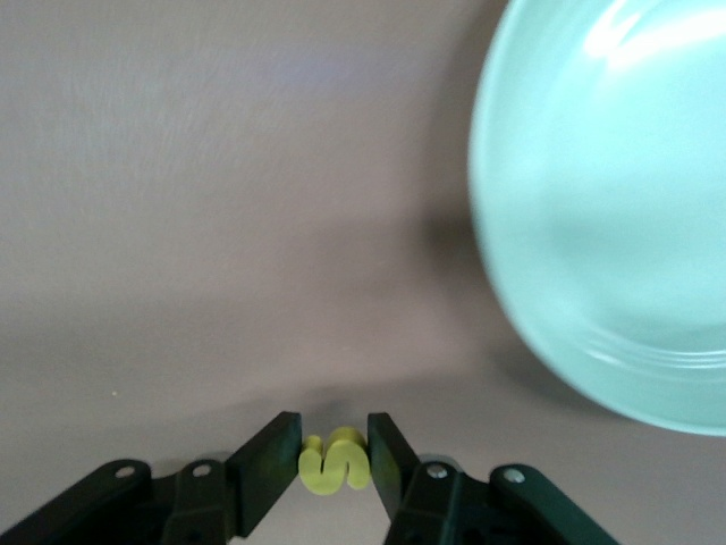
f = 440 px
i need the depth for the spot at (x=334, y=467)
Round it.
In camera coordinates, the spot at (x=334, y=467) has a depth of 14 cm.
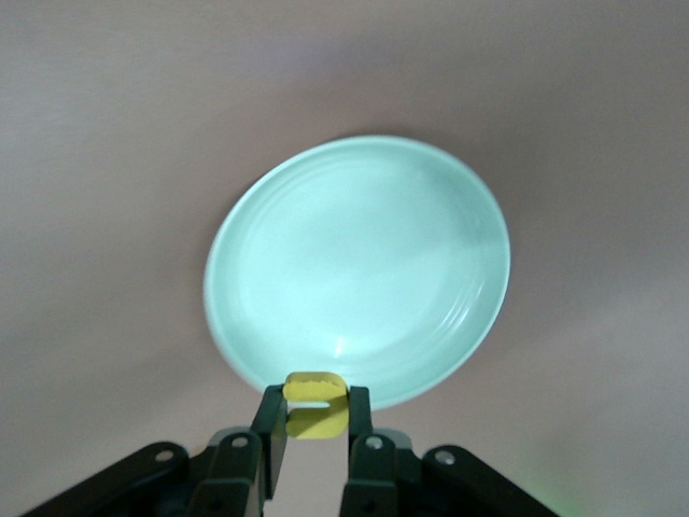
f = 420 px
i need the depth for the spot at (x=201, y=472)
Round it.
In camera coordinates, the spot at (x=201, y=472) has a depth of 11 cm.
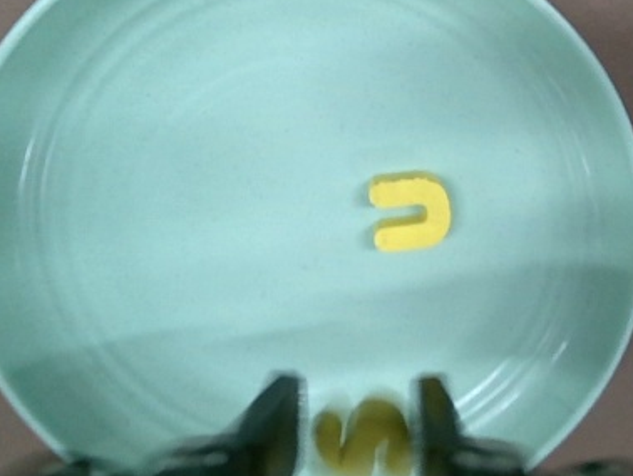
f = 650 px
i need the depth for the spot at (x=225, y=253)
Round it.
In camera coordinates, the spot at (x=225, y=253) has a depth of 21 cm.
